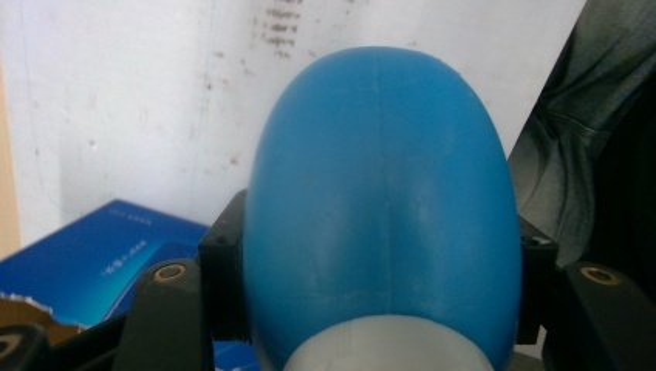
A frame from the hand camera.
How far from the camera would you say the blue box at pixel (101, 263) is? 0.282 m.
How far from the camera would you say pixel (147, 311) is? 0.059 m.
How far from the camera would you say pixel (235, 115) is? 0.328 m.
How far from the camera would you say pixel (92, 221) is? 0.329 m.
How far from the camera would you say pixel (466, 274) is? 0.063 m.
How far from the camera would you say pixel (599, 27) is? 0.359 m.
